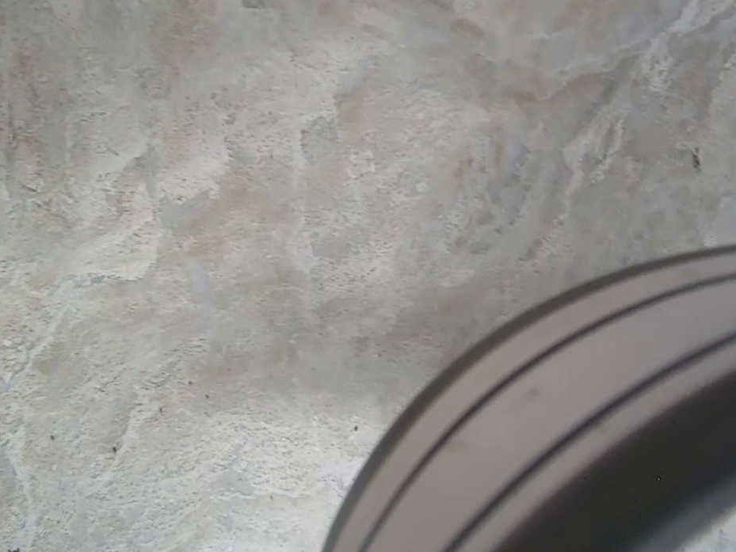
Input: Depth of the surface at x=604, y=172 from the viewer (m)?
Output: 0.282
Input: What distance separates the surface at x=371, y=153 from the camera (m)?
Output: 0.253
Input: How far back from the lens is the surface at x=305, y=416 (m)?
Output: 0.245
